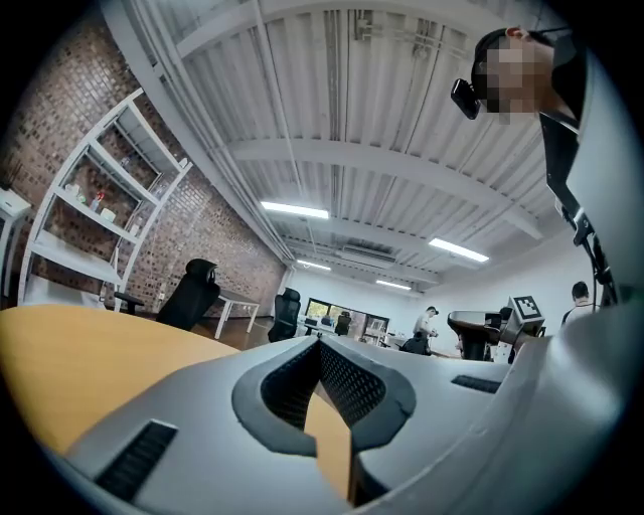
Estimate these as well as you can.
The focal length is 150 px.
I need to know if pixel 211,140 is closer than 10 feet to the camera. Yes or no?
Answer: yes
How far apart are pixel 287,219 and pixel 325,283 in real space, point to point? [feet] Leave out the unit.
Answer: 9.3
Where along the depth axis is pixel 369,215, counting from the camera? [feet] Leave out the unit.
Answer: 9.1
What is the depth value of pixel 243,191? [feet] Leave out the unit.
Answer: 7.9
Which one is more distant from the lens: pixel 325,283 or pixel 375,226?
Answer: pixel 325,283
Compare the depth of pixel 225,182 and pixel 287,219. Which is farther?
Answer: pixel 287,219
